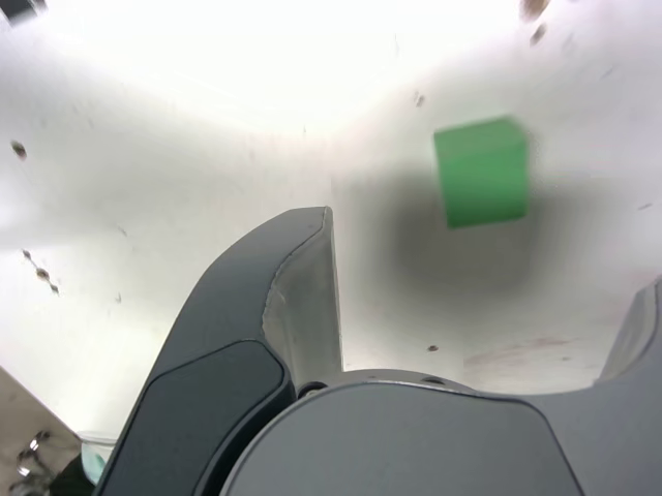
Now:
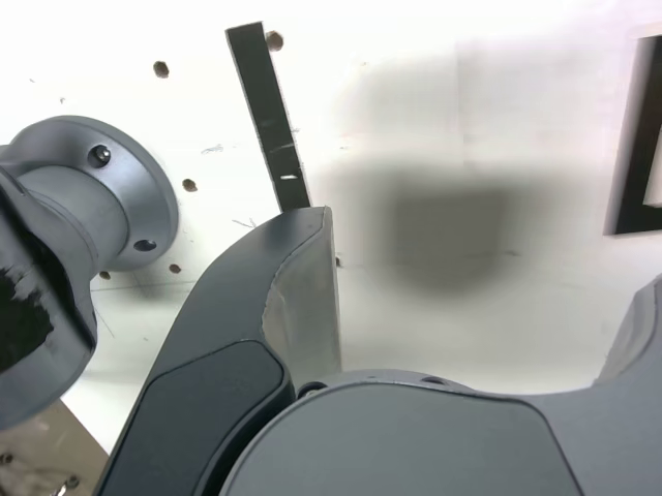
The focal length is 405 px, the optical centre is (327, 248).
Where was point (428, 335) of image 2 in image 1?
[189, 101]
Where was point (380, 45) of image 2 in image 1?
out of view
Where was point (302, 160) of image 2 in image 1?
out of view
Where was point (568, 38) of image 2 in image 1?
out of view
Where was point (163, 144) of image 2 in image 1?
out of view
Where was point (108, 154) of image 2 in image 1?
out of view
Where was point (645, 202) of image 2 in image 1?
out of view
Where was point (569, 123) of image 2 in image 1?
out of view
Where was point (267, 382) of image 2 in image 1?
on the gripper
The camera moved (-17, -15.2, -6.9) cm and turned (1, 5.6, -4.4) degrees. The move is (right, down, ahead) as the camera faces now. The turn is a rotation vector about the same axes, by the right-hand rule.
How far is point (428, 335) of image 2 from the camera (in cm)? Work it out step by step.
Match in image 1: (189, 101)
Lens distortion: small
Corrected for the turn = (189, 101) rotated by (-1, -5.6, 4.4) degrees = (156, 92)
Disparity in x = 156 - 428 = -272 px
Pixels from centre = 156 - 327 = -171 px
Depth = (focal length × move right - pixels from centre × move ahead) / disparity = (405 × (-17) - (-171) × (-6.9)) / (-272) = (-6885 - 1179.9) / (-272) = -8064.9 / (-272) = 29.7 cm
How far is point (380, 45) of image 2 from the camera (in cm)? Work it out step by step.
Match in image 1: out of view, so can't triangulate
Estimated depth ≈ 19.5 cm
